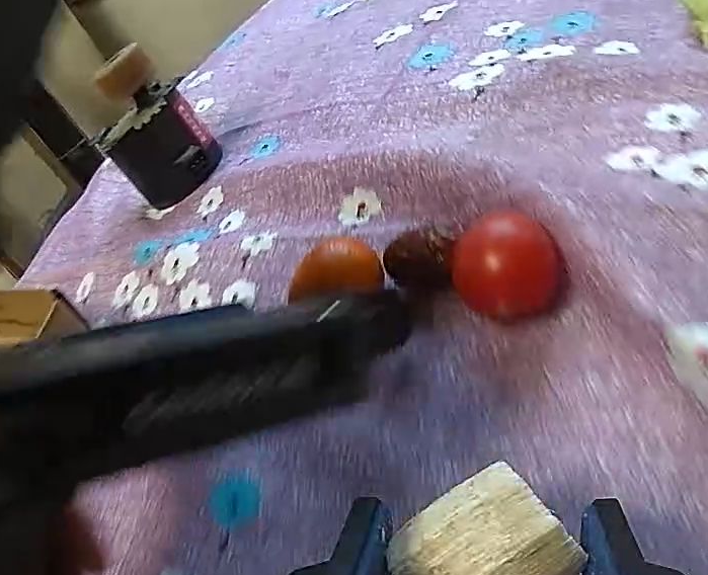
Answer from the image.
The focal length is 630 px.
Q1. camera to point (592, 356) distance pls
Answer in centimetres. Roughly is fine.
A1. approx. 15 centimetres

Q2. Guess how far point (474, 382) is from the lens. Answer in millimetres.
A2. approx. 169 millimetres

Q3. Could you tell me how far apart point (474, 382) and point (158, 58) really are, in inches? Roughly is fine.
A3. approx. 80 inches

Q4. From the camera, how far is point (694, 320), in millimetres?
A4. approx. 132 millimetres

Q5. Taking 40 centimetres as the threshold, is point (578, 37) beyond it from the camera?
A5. no

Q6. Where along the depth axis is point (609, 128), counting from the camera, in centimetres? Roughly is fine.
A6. approx. 21 centimetres

